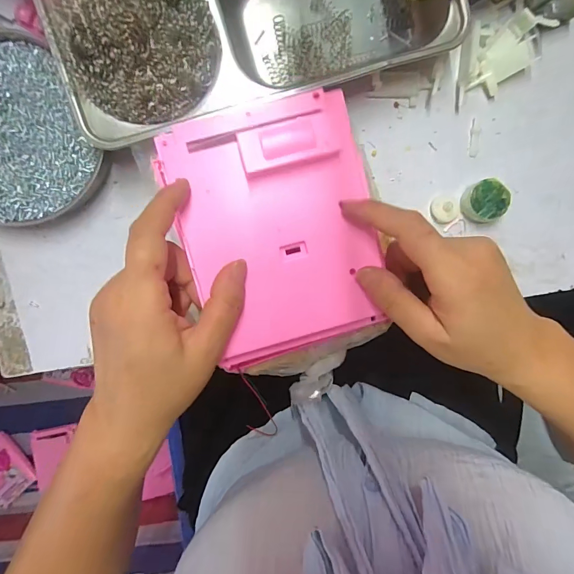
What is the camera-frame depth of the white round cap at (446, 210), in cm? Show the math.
Opposite edges: (429, 210), (459, 210)
True size across the line of sight ~ 2.5 cm
Size in the image = 459 - 429 = 30 px
Focal length ~ 370 px
Depth = focal length * true size / size in the image = 370 * 2.5 / 30 = 30.8 cm
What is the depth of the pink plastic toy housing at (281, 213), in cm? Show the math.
Opposite edges: (245, 107), (321, 341)
True size across the line of sight ~ 15.8 cm
Size in the image = sqrt((321 - 245)**2 + (341 - 107)**2) = 246 px
Depth = focal length * true size / size in the image = 370 * 15.8 / 246 = 23.8 cm
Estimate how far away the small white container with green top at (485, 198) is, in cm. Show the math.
Opposite edges: (459, 200), (511, 200)
True size across the line of sight ~ 4.2 cm
Size in the image = 511 - 459 = 52 px
Depth = focal length * true size / size in the image = 370 * 4.2 / 52 = 29.9 cm
